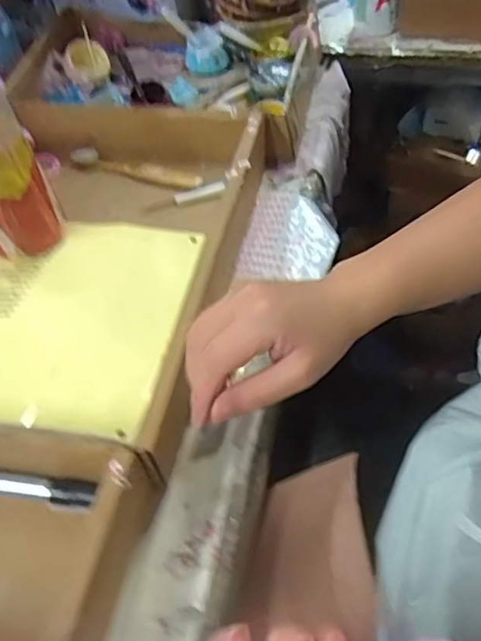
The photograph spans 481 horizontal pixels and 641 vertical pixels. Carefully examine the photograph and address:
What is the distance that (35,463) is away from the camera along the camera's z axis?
1.243ft

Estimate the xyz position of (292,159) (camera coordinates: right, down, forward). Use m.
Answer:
(0.051, -0.150, 0.581)

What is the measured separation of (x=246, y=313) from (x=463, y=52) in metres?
0.52

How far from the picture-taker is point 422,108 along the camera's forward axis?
38.50 inches

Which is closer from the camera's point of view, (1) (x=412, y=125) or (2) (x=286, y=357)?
(2) (x=286, y=357)

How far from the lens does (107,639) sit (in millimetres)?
332

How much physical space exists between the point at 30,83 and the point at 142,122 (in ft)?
0.48

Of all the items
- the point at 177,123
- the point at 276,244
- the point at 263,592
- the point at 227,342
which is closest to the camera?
the point at 227,342

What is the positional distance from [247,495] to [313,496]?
3.91 inches

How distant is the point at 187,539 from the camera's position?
36.8 centimetres

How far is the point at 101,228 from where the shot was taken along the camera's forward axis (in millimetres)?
545

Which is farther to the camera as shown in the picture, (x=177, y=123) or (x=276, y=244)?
(x=177, y=123)

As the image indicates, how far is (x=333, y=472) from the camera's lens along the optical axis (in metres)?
0.48

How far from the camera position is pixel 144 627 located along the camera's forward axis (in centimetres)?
33.4

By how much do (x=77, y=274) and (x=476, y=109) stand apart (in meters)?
0.72

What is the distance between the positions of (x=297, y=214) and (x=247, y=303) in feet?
0.72

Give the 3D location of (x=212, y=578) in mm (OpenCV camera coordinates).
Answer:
(-16, 155, 350)

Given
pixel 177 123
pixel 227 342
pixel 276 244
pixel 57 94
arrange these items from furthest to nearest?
pixel 57 94, pixel 177 123, pixel 276 244, pixel 227 342

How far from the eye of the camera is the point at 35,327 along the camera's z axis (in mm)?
486

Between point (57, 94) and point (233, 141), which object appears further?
point (57, 94)

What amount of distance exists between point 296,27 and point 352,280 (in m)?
0.39

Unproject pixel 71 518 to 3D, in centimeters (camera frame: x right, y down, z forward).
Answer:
(-10.5, 12.5, 37.8)

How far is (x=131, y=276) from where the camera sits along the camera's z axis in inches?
20.45
